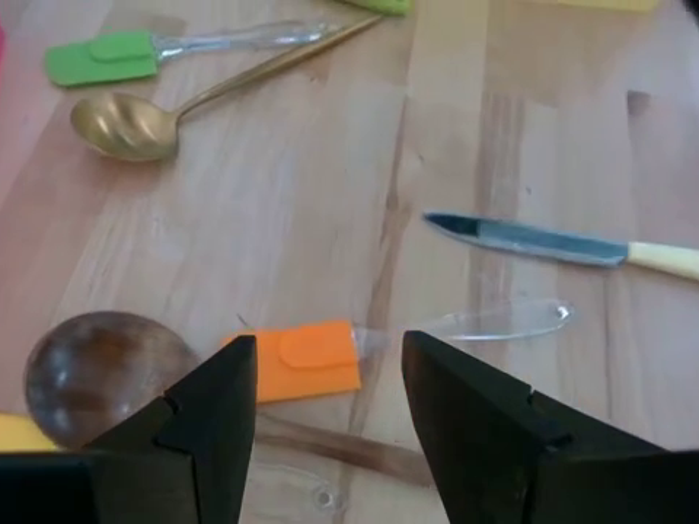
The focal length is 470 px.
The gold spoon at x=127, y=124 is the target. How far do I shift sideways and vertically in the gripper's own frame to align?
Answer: left 8.8 cm, up 4.2 cm
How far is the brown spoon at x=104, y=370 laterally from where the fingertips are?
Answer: left 8.1 cm
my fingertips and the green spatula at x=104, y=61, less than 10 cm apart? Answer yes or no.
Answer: no
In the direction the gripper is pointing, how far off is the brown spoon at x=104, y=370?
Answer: about 6.4 cm
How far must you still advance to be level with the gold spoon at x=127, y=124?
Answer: about 14.9 cm
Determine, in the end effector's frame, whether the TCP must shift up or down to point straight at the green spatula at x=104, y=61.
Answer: up
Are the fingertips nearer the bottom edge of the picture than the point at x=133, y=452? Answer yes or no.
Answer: no
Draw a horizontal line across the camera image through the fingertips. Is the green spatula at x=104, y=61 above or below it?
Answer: above
